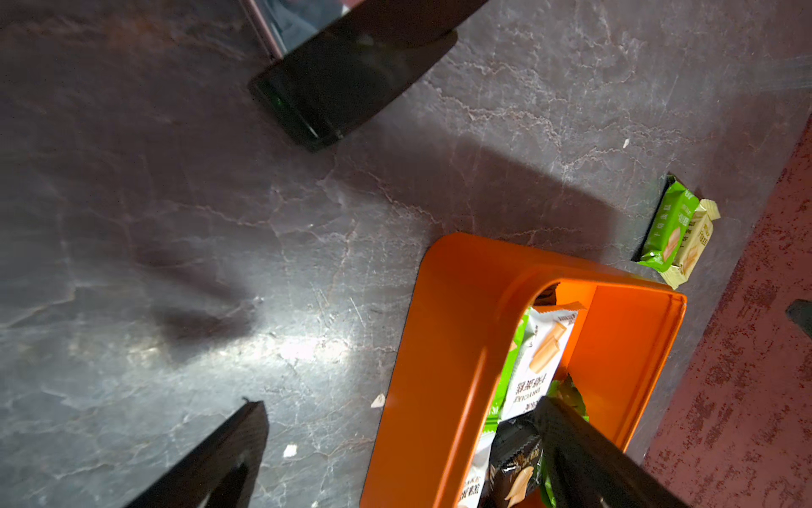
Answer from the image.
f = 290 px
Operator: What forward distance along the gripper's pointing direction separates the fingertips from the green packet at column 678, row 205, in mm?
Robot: Around 181 millimetres
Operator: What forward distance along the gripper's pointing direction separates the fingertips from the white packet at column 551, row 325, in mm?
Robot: Around 63 millimetres
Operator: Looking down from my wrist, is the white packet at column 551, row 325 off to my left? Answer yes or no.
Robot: No
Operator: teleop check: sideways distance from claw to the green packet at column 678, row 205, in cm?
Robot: Right by 24.4 centimetres
